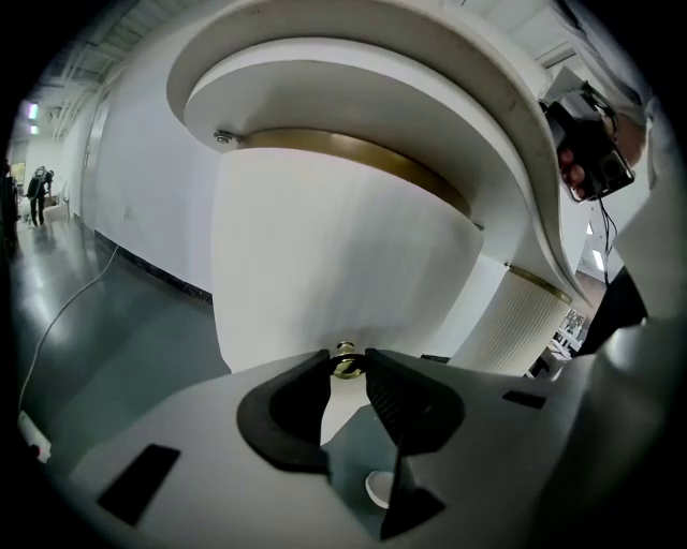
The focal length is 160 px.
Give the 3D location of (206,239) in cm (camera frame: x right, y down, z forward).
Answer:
(-68.1, -16.2, 65.1)

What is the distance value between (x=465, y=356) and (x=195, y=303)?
1481 mm

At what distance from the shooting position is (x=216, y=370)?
20.97 inches

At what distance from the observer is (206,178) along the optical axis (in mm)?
556

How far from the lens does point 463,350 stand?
0.664 meters

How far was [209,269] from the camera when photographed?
70.3cm

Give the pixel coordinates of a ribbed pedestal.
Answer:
[525,323]

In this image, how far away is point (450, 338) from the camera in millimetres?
741

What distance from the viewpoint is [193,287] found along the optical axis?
0.739 m

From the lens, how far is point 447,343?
29.60 inches

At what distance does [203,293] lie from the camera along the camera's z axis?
0.750 m

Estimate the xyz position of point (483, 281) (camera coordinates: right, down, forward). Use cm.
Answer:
(60.8, 4.0, 57.7)
